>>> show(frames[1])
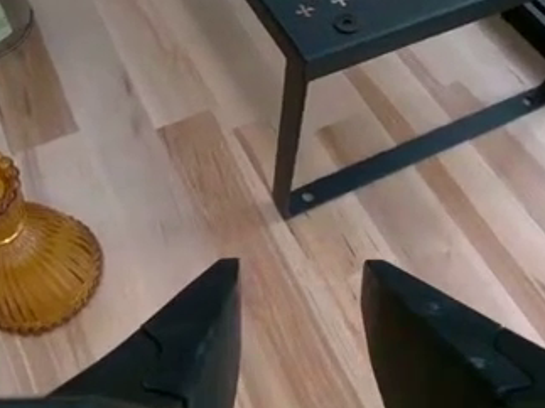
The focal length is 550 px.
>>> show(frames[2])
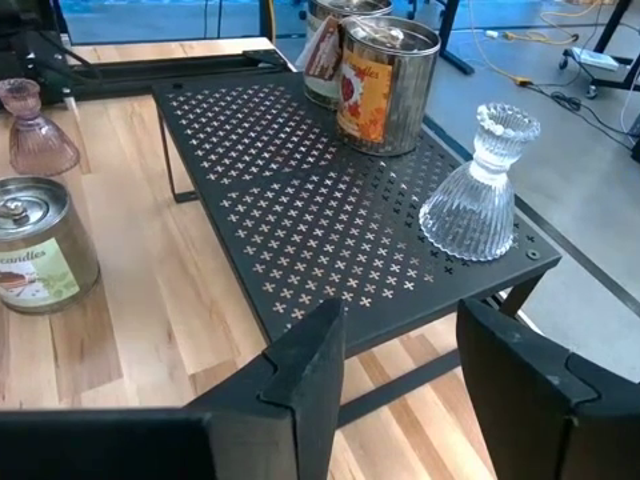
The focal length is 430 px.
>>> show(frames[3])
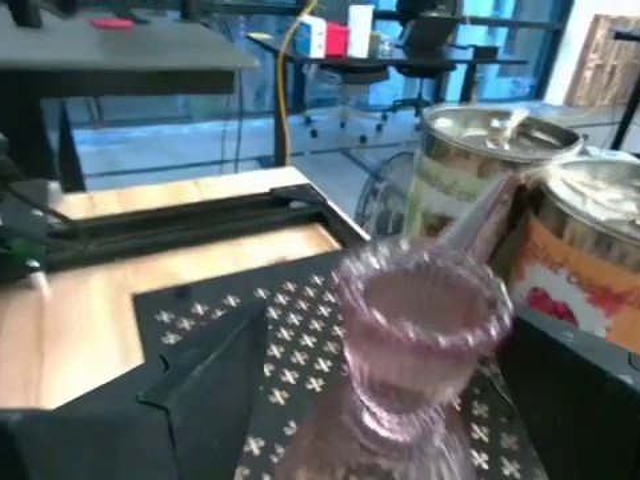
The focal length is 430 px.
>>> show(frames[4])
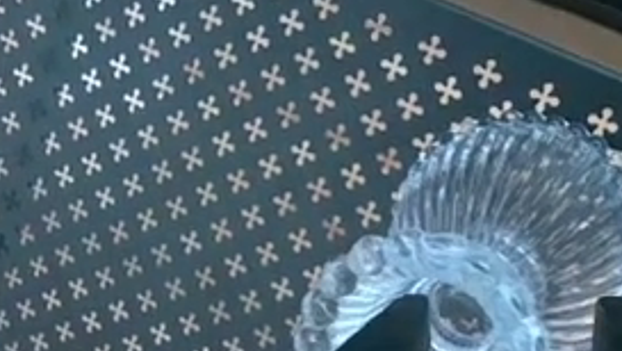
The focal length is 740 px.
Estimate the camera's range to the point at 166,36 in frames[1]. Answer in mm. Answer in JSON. {"estimate_mm": 382}
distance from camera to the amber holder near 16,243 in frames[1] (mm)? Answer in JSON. {"estimate_mm": 240}
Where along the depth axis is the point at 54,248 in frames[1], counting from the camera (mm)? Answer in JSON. {"estimate_mm": 257}
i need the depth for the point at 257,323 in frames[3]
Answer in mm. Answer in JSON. {"estimate_mm": 96}
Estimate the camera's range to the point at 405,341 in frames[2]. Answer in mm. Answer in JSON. {"estimate_mm": 394}
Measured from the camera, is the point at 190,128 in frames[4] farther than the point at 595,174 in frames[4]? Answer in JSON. {"estimate": true}
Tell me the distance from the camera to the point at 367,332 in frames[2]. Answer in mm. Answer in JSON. {"estimate_mm": 239}
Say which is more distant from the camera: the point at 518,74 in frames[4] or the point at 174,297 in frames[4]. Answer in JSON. {"estimate": "point at 174,297 in frames[4]"}
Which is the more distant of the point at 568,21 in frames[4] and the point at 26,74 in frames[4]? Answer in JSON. {"estimate": "point at 568,21 in frames[4]"}
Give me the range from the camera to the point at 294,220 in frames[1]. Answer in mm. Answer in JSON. {"estimate_mm": 315}
